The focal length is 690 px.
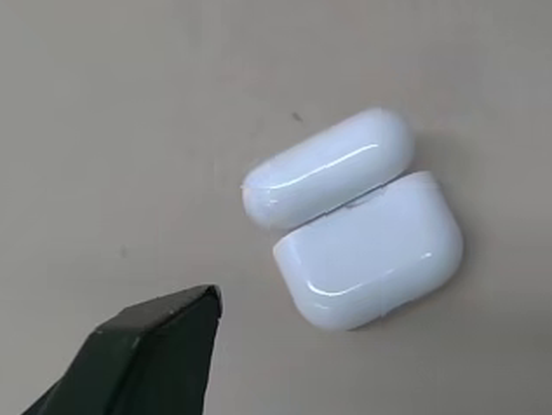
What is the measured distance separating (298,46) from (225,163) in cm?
4.4

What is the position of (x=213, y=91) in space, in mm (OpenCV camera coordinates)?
(-18, -35, 220)

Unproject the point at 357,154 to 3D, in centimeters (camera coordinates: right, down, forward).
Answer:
(2.1, -1.3, 17.6)

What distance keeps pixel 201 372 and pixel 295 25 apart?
0.15 meters

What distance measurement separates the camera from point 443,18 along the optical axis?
0.21 m

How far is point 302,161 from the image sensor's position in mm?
180

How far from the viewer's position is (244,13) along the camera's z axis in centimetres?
22.7

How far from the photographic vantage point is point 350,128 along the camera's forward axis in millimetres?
180

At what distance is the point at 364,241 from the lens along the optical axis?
6.87 inches

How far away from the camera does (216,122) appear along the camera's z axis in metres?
0.22

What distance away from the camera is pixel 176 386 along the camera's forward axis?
0.08 metres

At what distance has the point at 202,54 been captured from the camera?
22.5 cm

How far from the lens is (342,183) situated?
177 mm

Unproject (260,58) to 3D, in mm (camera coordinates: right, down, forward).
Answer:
(-4, -46, 221)
